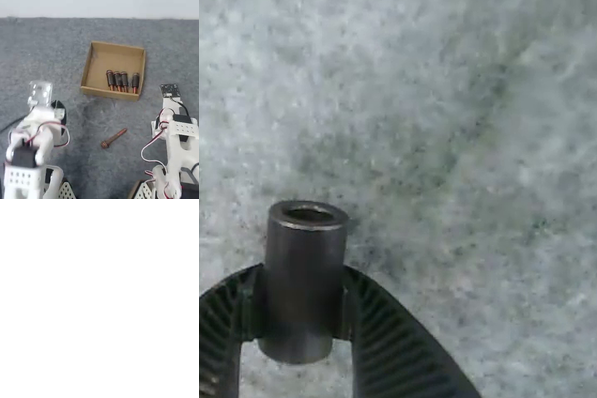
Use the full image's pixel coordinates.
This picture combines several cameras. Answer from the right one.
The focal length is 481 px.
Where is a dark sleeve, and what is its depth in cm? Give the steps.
Position in the image: (302, 267)
Edges: (297, 363), (308, 201)
Apparent size = √((308 − 297)² + (363 − 201)²) = 162 px
Physical size ≈ 3.9 cm
Depth = focal length × physical size ÷ apparent size = 481 × 3.9 ÷ 162 = 11.6 cm
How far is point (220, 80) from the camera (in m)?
0.118
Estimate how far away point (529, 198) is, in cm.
12.5
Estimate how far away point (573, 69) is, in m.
0.117
